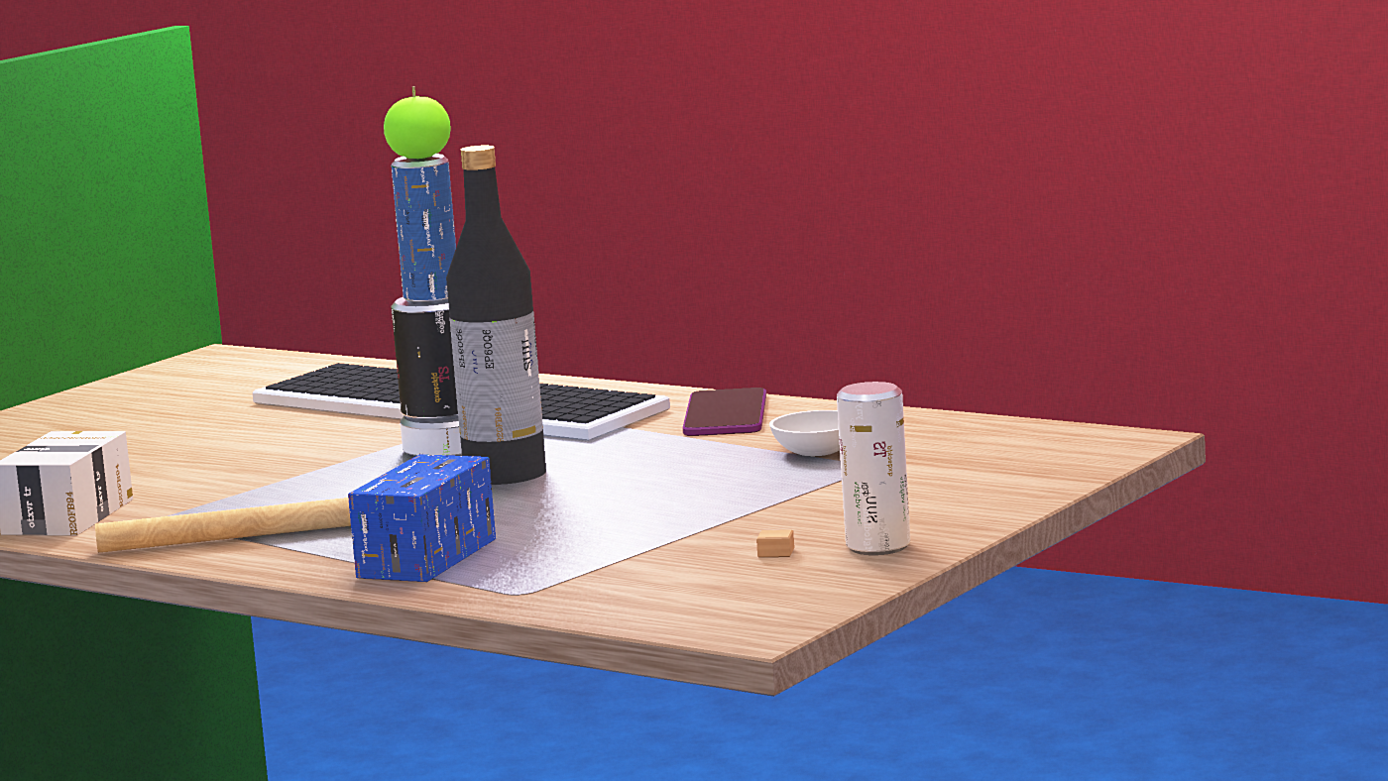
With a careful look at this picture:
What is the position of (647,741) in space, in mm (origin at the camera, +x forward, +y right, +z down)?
(4654, -65, 496)

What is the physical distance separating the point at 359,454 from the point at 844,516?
2.047 ft

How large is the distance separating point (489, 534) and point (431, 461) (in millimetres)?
79

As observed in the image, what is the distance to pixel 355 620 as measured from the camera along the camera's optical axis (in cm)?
266.0

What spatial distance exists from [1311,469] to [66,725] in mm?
2230

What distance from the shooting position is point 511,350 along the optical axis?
9.685 ft

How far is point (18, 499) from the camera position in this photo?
2914 millimetres

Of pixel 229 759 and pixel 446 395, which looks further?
pixel 229 759

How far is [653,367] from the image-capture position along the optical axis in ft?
18.565

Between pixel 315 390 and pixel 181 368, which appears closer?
pixel 315 390

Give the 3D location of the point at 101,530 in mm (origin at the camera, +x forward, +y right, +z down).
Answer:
(2830, -508, 120)

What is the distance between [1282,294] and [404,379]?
7.398 ft

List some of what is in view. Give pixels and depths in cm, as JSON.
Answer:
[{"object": "box", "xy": [63, 483], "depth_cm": 289.9}, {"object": "bowl", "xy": [808, 432], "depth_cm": 296.8}]

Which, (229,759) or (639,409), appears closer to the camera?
(639,409)

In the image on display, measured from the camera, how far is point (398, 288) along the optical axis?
5.916 m

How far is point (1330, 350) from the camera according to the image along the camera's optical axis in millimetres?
4988

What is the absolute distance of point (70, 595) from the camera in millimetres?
3522

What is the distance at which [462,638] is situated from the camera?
2.597 meters
